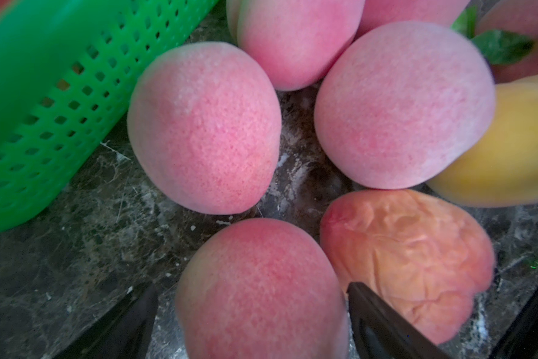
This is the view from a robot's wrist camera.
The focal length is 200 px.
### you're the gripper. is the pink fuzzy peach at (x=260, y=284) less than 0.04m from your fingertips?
Yep

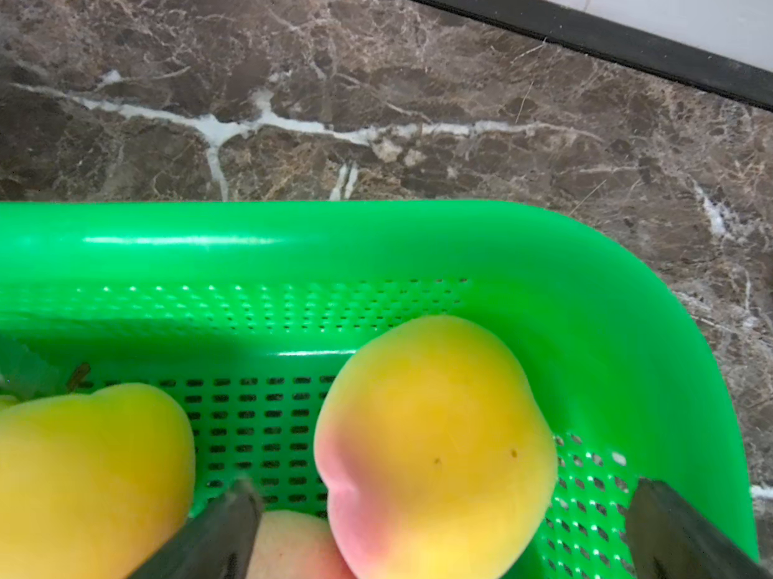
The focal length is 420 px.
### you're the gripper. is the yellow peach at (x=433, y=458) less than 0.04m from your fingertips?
Yep

